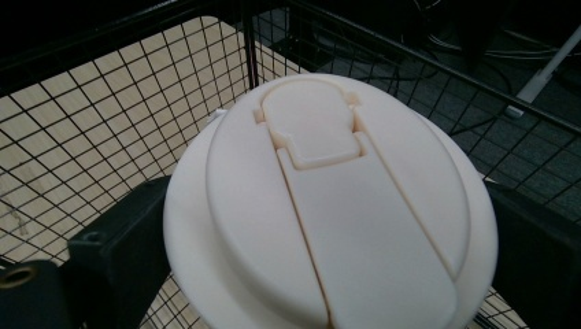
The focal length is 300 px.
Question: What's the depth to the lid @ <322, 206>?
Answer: 6.3 centimeters

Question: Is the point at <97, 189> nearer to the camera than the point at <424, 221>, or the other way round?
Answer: The point at <424, 221>

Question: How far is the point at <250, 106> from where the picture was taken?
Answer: 8.1 centimeters

